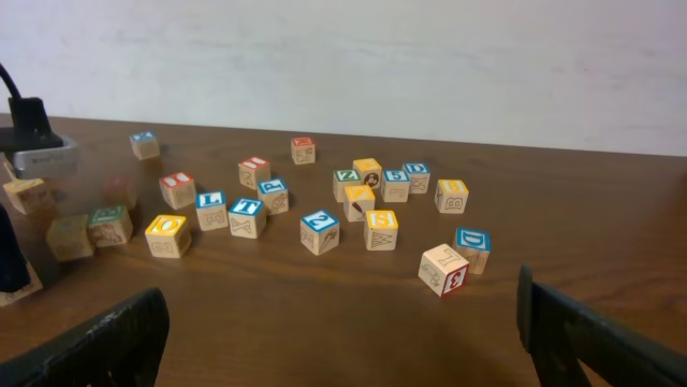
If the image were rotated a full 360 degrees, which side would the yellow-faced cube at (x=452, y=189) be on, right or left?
Right
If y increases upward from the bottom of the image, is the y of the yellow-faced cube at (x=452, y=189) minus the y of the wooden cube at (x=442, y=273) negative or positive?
Positive
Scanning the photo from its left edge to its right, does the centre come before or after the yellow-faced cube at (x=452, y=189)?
Before
